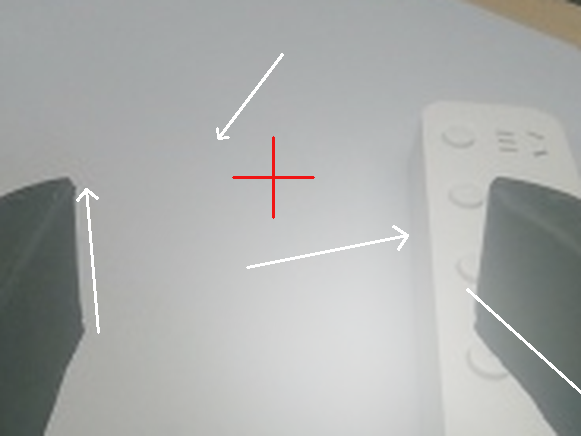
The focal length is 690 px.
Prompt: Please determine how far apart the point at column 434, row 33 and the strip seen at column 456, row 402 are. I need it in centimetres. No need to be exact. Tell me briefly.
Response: About 31cm.

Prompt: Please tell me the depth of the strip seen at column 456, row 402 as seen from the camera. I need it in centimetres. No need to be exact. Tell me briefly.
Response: I'd estimate 23cm.

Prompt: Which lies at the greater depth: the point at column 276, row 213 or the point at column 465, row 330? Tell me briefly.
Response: My answer is the point at column 276, row 213.

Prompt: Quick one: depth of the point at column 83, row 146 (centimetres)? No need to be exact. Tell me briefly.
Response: Roughly 36cm.

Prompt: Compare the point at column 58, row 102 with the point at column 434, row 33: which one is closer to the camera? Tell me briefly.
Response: The point at column 58, row 102, by the look of it.

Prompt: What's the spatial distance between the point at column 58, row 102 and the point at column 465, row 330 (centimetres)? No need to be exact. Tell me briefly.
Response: Around 27cm, point to point.

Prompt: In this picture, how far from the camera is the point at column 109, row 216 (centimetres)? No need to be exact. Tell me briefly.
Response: About 32cm.

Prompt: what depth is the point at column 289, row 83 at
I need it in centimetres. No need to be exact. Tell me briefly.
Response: I'd estimate 42cm.

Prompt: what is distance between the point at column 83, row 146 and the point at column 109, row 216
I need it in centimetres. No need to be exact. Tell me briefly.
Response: approx 6cm

